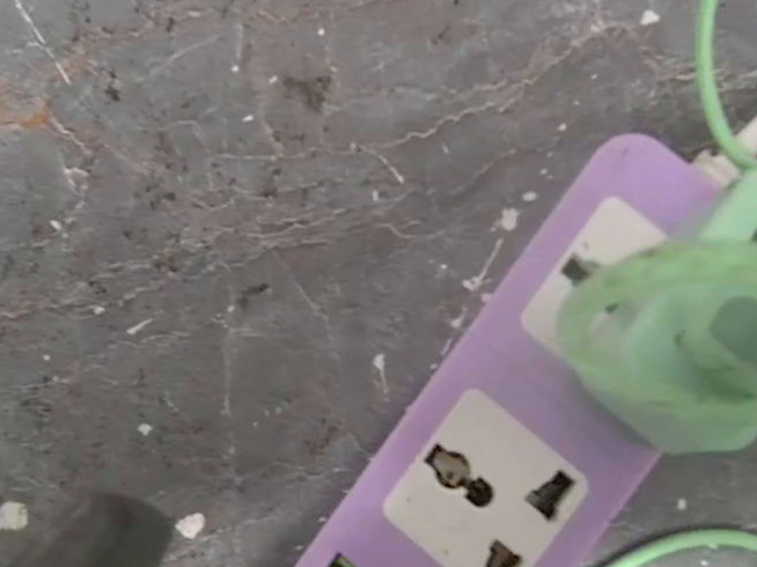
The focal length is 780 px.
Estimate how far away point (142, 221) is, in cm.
21.3
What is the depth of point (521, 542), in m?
0.17
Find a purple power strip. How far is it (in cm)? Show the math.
Location: (502, 366)
Edge pixels: (403, 416), (590, 551)
Apparent size = √((590 − 403)² + (551 − 416)²) = 231 px
True size ≈ 4.9 cm
Depth = focal length × true size ÷ apparent size = 780 × 4.9 ÷ 231 = 16.5 cm
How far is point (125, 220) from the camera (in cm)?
21.3
